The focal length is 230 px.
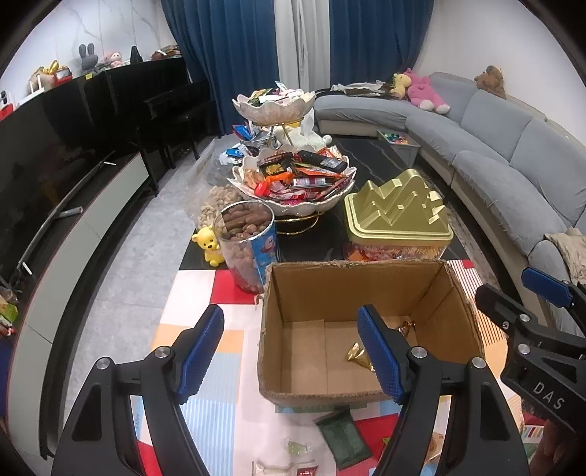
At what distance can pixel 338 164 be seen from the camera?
476mm

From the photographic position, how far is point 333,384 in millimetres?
285

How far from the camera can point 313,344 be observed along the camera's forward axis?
0.329 m

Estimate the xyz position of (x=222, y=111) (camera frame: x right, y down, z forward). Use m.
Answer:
(-0.760, -1.544, 2.114)

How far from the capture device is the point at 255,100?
1.439 feet

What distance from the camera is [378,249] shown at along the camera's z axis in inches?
14.98

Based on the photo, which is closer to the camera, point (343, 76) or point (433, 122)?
point (433, 122)

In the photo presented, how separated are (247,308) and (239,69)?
2.494m

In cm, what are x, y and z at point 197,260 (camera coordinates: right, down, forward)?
(-20.9, 2.6, 47.8)

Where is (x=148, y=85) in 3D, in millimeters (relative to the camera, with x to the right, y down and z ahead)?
(-1241, -1435, 1282)

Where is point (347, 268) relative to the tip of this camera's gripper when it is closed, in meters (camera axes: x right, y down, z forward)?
(0.068, -0.011, 0.131)

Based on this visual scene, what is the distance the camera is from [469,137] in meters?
1.110

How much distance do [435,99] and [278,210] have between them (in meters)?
2.208

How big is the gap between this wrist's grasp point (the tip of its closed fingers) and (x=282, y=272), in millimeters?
138

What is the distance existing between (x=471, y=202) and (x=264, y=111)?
1153 millimetres

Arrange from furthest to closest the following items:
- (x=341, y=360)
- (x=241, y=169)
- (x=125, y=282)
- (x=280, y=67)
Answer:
(x=280, y=67) → (x=125, y=282) → (x=241, y=169) → (x=341, y=360)

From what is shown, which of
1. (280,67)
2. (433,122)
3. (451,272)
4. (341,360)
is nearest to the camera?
(451,272)

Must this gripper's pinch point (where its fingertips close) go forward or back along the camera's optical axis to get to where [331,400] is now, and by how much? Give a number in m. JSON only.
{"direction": "forward", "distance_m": 0.047}

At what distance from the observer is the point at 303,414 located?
0.263 meters

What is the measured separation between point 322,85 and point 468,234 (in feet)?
6.901

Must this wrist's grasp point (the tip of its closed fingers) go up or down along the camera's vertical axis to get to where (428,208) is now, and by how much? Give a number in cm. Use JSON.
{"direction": "up", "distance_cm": 10.6}

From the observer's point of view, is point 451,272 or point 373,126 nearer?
point 451,272

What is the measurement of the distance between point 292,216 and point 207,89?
2430 mm

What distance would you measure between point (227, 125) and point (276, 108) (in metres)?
2.257

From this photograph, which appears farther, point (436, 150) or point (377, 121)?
point (377, 121)

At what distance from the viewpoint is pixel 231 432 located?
0.798 feet

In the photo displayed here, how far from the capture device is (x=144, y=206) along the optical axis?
1445mm
